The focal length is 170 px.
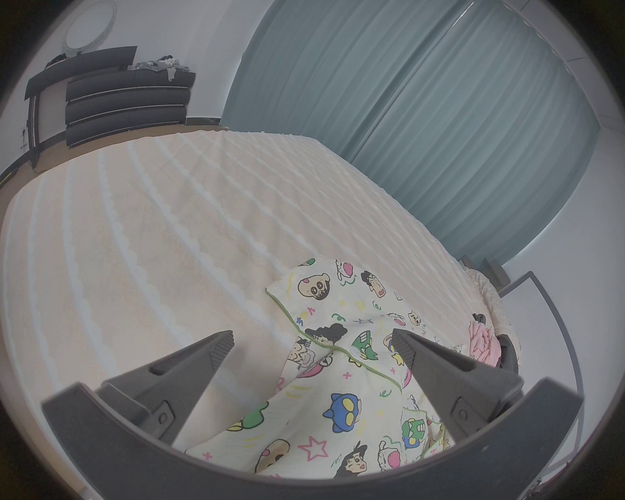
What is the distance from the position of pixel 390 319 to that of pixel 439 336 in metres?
0.206

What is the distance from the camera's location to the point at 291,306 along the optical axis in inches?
8.30

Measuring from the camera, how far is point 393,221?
2.165 feet

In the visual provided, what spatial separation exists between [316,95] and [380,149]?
69.3 cm

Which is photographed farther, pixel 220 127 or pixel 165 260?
pixel 220 127

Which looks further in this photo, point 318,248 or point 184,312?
point 318,248

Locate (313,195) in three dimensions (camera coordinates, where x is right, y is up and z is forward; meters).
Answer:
(0.005, 0.149, 0.447)

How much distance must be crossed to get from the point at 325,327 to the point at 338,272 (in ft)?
0.290

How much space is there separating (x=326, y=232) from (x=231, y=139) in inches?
17.84

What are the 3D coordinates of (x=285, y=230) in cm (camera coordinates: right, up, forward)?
(-4.7, 3.5, 30.2)

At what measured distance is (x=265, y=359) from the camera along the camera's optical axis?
0.156 metres

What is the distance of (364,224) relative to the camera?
1.610 ft

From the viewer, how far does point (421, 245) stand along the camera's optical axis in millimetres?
677

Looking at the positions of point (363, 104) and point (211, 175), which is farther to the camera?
point (363, 104)

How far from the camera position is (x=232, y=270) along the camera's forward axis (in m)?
0.204

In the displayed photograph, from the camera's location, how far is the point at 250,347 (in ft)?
0.516

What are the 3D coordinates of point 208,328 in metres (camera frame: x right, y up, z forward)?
(-0.107, -0.081, 0.148)

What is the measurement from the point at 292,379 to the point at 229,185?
0.341 m

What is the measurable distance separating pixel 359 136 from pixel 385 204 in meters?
0.745

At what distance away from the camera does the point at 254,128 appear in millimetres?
1429

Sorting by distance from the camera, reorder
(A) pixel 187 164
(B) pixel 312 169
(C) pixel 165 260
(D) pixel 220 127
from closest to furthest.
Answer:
1. (C) pixel 165 260
2. (A) pixel 187 164
3. (B) pixel 312 169
4. (D) pixel 220 127

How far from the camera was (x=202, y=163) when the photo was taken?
311 millimetres

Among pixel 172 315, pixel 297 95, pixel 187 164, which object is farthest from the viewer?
pixel 297 95
